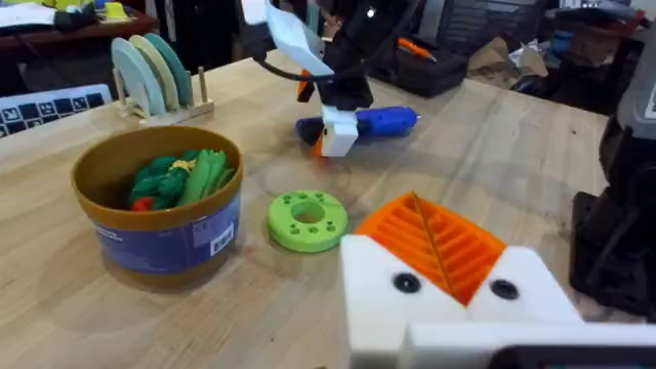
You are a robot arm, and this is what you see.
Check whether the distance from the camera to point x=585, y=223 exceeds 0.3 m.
yep

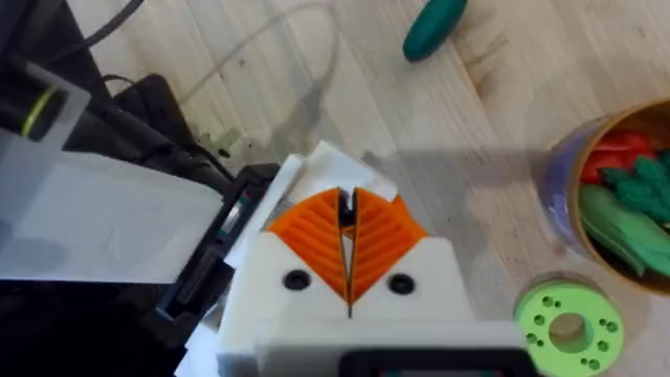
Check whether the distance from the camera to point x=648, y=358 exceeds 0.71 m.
nope

